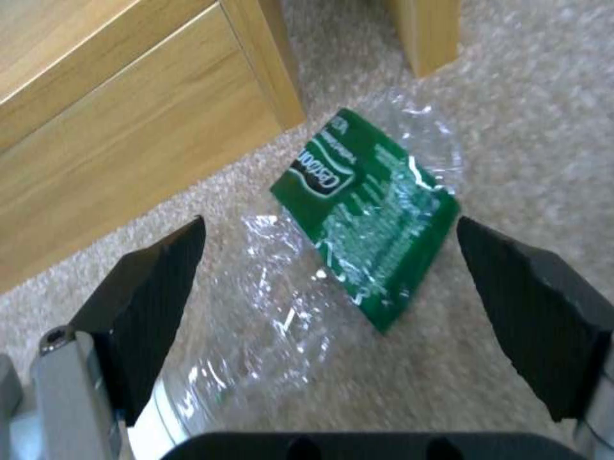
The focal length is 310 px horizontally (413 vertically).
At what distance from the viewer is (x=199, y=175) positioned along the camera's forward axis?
0.687ft

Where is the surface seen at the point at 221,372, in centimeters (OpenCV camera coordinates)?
(-4.6, 5.8, 16.6)

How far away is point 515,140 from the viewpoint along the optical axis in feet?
0.506

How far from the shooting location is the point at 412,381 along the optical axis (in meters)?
0.137

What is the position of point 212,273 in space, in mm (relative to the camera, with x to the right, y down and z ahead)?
(-57, 20, 188)

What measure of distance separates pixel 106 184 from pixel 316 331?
0.499 feet

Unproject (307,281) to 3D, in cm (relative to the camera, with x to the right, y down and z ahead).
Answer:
(0.1, 2.1, 16.6)

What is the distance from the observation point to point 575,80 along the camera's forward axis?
15.4 centimetres

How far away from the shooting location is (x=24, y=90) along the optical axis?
14.8 centimetres

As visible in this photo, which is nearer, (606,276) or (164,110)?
(606,276)

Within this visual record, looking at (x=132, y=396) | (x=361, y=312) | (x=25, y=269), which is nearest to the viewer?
(x=132, y=396)

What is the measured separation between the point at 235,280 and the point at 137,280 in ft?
0.325

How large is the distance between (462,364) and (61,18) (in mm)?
230

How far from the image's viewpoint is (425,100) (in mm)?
176

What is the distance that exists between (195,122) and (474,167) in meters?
0.154

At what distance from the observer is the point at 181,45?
0.149m

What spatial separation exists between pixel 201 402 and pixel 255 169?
0.107 meters

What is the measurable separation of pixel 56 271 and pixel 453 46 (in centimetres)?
29.9

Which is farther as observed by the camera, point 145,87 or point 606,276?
point 145,87

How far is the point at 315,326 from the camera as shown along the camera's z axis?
158mm

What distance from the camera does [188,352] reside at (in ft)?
0.577

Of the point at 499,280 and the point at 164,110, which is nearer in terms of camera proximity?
the point at 499,280

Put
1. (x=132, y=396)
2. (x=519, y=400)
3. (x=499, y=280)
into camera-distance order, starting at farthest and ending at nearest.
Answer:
(x=519, y=400) > (x=499, y=280) > (x=132, y=396)
